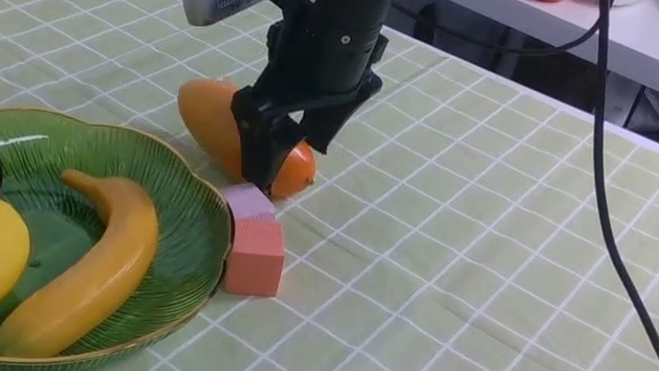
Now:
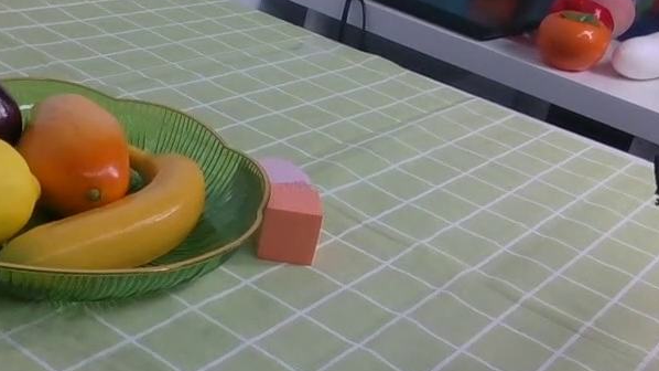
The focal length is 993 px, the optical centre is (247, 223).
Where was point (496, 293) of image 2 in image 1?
[448, 312]
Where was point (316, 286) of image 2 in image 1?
[280, 321]
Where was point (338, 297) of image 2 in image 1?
[300, 333]
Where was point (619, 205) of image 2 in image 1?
[577, 187]
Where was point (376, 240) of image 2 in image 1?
[338, 257]
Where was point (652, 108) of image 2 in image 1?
[627, 43]
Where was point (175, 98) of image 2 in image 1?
[151, 91]
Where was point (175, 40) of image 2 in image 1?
[151, 9]
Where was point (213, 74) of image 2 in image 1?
[188, 53]
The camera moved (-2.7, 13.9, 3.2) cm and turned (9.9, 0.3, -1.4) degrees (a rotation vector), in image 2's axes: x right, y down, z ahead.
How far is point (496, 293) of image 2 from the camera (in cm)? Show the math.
In image 1: (448, 312)
Lens distortion: small
With the camera's turn undone = (448, 312) rotated by (-9.9, -0.3, 1.4) degrees = (444, 494)
Shift in y = 494 − 293 = 201 px
Pixels from centre = 494 − 223 = 271 px
Depth = (focal length × move down − pixels from centre × move ahead) / shift = (993 × 13.9 − 271 × 3.2) / 201 = (13802.7 − 867.2) / 201 = 12935.5 / 201 = 64.4 cm
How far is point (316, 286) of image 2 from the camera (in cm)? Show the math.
In image 1: (280, 321)
Lens distortion: small
With the camera's turn undone = (280, 321) rotated by (-9.9, -0.3, 1.4) degrees = (271, 500)
Shift in y = 500 − 286 = 214 px
Pixels from centre = 500 − 223 = 277 px
Depth = (focal length × move down − pixels from centre × move ahead) / shift = (993 × 13.9 − 277 × 3.2) / 214 = (13802.7 − 886.4) / 214 = 12916.3 / 214 = 60.4 cm
